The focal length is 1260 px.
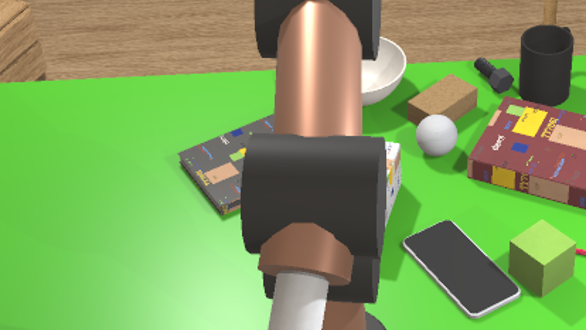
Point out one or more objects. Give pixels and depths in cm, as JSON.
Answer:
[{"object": "ball", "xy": [436, 135], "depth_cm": 167.5}, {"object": "phone", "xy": [462, 269], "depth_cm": 153.8}, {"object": "book", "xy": [562, 156], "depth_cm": 164.3}]

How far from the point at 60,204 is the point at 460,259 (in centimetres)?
54.4

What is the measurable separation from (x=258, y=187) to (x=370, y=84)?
2.712ft

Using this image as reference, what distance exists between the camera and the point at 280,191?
1.035 meters

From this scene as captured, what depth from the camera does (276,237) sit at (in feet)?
3.425

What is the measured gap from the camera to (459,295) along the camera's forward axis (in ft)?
4.943

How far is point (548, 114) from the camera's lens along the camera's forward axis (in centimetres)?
171.1

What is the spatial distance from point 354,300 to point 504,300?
10.69 inches

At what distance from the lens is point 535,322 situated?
4.842 feet

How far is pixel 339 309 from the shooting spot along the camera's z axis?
1.330m

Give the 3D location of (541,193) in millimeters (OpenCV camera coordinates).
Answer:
(324, 37, 1631)

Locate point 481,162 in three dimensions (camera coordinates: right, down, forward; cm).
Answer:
(24.9, -0.4, 164.7)

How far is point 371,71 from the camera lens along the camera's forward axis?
73.07 inches

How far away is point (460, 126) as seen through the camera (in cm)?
175.8
